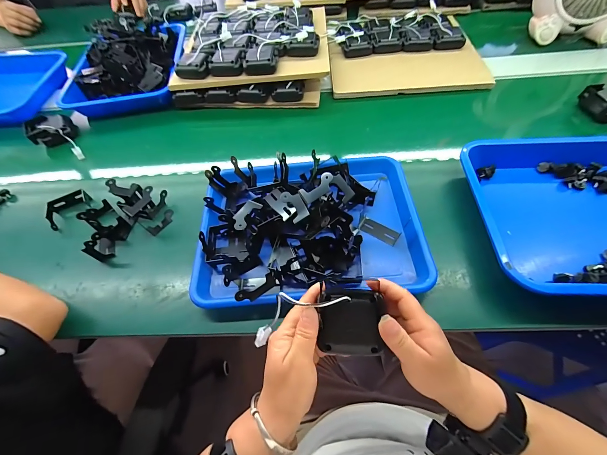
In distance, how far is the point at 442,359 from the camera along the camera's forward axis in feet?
0.845

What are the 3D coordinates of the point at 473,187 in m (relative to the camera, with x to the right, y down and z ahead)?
(0.256, -0.060, 0.414)

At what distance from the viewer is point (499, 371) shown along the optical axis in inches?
38.56

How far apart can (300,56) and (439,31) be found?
367 millimetres

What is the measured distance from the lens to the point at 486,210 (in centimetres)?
39.3

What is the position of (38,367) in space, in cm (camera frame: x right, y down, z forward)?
(-31.7, 16.8, 33.0)

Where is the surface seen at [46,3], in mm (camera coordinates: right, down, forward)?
(-1014, -886, 1087)

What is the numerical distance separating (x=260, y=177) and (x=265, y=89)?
0.854 ft

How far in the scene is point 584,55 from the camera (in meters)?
0.762

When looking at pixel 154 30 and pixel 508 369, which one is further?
pixel 508 369

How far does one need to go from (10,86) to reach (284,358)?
1.233 m

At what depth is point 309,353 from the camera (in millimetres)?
264

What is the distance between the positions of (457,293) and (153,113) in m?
0.736

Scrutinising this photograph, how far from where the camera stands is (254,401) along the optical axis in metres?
0.274

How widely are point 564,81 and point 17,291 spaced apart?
1.298m

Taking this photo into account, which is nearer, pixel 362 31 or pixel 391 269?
pixel 391 269

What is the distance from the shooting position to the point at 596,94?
20.81 inches

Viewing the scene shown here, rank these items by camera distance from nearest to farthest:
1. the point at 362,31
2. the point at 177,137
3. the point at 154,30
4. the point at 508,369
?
the point at 177,137 < the point at 362,31 < the point at 154,30 < the point at 508,369

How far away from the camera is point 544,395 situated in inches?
35.90

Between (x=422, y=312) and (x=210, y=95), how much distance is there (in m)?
0.607

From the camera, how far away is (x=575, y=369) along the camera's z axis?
801 millimetres

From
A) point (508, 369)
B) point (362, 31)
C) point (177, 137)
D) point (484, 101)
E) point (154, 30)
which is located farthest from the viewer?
point (508, 369)

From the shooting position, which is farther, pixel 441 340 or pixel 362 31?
pixel 362 31
